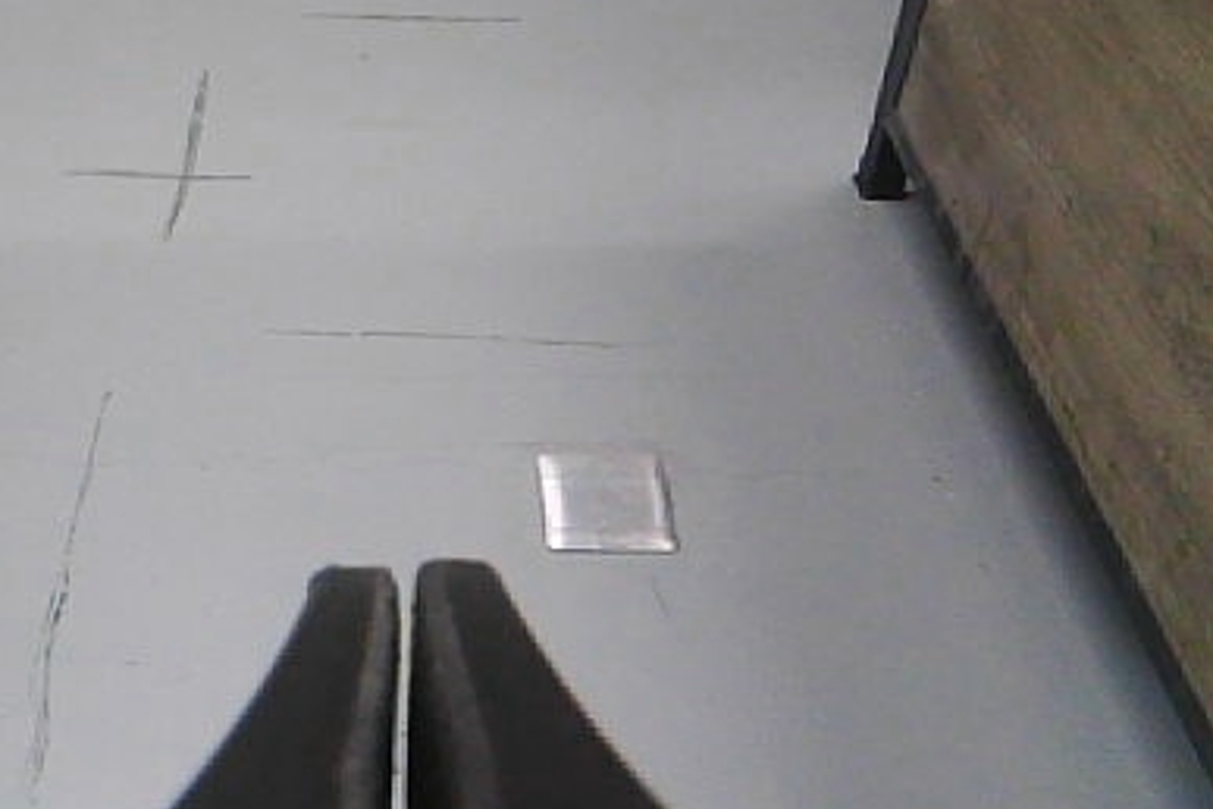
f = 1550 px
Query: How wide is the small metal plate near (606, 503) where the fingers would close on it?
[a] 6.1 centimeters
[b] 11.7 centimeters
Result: b
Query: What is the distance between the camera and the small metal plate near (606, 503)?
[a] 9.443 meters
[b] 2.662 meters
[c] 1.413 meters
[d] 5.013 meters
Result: c
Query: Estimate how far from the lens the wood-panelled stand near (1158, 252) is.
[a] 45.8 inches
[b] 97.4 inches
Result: a
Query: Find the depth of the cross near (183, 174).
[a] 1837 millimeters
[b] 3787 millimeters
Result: a
